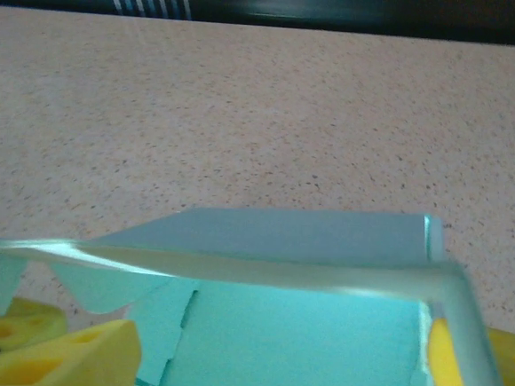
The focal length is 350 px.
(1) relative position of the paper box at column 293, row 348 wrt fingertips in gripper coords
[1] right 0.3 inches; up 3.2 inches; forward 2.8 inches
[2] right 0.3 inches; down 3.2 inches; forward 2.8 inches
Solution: [2]
